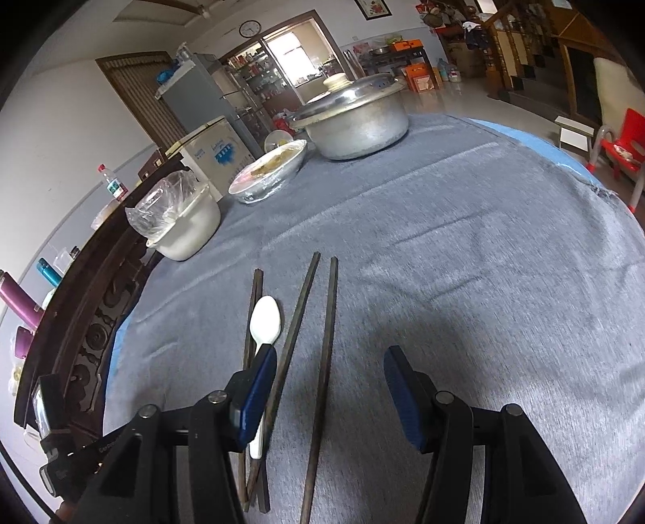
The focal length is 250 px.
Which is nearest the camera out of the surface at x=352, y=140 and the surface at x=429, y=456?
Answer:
The surface at x=429, y=456.
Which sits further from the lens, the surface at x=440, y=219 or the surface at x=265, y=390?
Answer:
The surface at x=440, y=219.
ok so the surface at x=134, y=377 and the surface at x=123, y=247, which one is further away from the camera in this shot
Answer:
The surface at x=123, y=247.
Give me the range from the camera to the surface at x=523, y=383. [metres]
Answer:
0.104 m.
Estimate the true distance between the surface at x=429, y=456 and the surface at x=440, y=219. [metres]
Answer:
0.199 m.
